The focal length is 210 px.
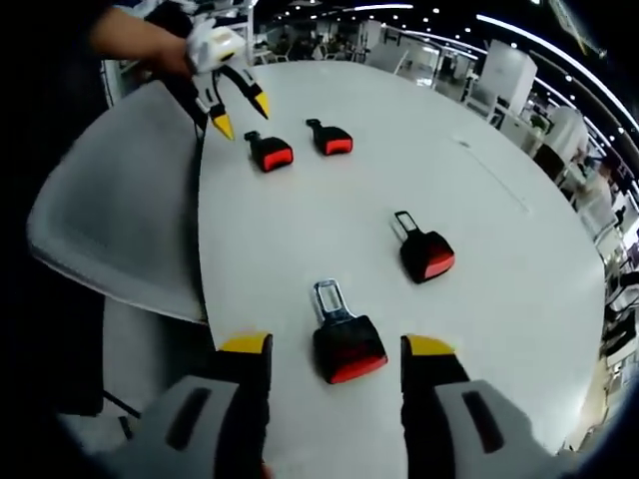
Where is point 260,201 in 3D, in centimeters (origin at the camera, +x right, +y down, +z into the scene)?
(-8.4, -5.6, 25.6)

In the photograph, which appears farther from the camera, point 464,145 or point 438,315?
point 464,145

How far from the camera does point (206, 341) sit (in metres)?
0.17

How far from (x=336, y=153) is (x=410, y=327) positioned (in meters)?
0.28

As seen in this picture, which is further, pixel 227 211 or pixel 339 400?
pixel 227 211

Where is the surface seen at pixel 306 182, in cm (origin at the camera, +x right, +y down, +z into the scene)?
(-2.8, -8.7, 28.1)

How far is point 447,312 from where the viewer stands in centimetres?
18.5

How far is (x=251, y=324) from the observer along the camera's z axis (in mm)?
171

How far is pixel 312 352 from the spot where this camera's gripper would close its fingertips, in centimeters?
4.9

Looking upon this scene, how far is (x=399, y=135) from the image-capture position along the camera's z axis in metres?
0.40

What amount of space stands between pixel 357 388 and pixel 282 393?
6.3 centimetres

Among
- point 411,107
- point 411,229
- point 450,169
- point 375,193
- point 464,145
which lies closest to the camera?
point 411,229

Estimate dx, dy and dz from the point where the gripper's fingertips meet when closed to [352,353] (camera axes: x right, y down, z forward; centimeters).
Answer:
(1.5, 1.8, 1.4)

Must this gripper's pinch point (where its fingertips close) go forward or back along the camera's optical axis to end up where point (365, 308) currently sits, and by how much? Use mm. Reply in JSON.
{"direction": "forward", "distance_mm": 61}

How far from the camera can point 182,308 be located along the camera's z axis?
0.524 feet

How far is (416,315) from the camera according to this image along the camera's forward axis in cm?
18.4

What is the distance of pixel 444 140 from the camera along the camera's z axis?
0.42 m

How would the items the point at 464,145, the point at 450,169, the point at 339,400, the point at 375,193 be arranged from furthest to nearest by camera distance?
the point at 464,145 > the point at 450,169 > the point at 375,193 > the point at 339,400

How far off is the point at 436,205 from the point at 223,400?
12.53 inches

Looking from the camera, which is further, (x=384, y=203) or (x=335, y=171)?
(x=335, y=171)

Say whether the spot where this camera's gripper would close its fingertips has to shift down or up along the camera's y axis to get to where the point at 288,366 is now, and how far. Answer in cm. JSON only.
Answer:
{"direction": "down", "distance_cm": 3.9}

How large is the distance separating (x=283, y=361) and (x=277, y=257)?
102mm

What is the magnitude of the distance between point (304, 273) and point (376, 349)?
0.10m

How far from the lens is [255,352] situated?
82 millimetres

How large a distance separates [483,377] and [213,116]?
1.579 ft

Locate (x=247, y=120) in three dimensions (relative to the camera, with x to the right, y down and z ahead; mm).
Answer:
(-187, -295, 411)

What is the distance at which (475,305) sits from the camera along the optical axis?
18.9cm
